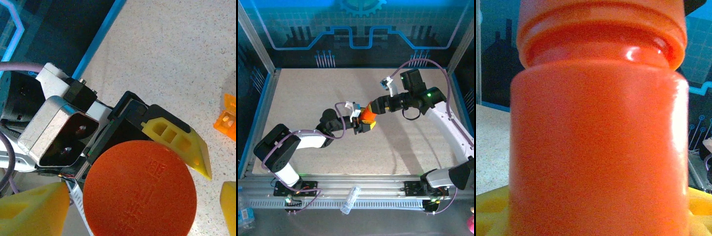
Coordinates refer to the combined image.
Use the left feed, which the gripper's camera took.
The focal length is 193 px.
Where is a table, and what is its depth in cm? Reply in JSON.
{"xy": [189, 45], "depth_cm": 44.4}
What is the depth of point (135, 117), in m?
0.164
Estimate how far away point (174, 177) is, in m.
0.081
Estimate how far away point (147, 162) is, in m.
0.084
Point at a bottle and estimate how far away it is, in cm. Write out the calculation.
Pixel: (139, 189)
Edge pixels: (84, 188), (194, 188)
Apparent span = 194 - 84 = 110 px
Real span ~ 4.9 cm
Distance = focal length * real span / apparent span = 193 * 4.9 / 110 = 8.6 cm
